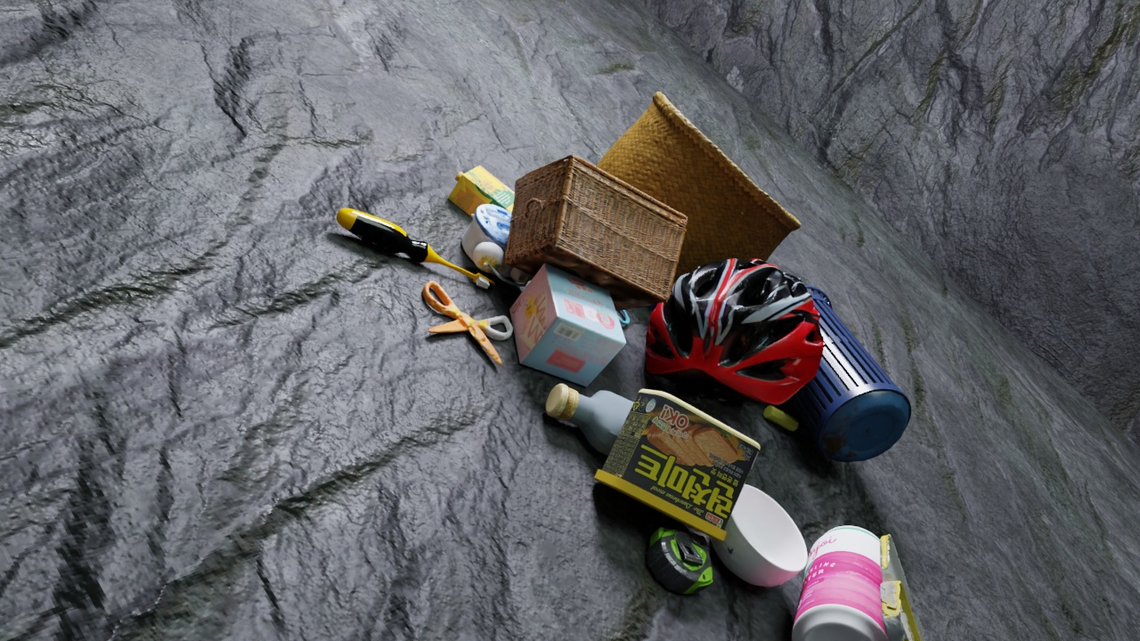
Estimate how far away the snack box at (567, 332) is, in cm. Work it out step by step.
Edges: (513, 304), (619, 352)
Physical size across the line of sight ~ 13.0 cm
Apparent size = sqrt((619 - 513)**2 + (352 - 304)**2) = 116 px
Focal length ~ 820 px
Distance = focal length * physical size / apparent size = 820 * 13.0 / 116 = 91.9 cm
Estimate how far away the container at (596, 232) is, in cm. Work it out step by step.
Edges: (514, 201), (678, 264)
Physical size across the line of sight ~ 20.7 cm
Apparent size = sqrt((678 - 514)**2 + (264 - 201)**2) = 176 px
Distance = focal length * physical size / apparent size = 820 * 20.7 / 176 = 96.4 cm
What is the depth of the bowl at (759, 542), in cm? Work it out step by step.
Edges: (728, 521), (805, 564)
Physical size across the line of sight ~ 9.0 cm
Apparent size = sqrt((805 - 728)**2 + (564 - 521)**2) = 88 px
Distance = focal length * physical size / apparent size = 820 * 9.0 / 88 = 83.9 cm
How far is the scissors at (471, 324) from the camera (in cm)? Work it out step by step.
Edges: (422, 292), (510, 336)
Physical size across the line of sight ~ 10.6 cm
Apparent size = sqrt((510 - 422)**2 + (336 - 292)**2) = 98 px
Distance = focal length * physical size / apparent size = 820 * 10.6 / 98 = 88.7 cm
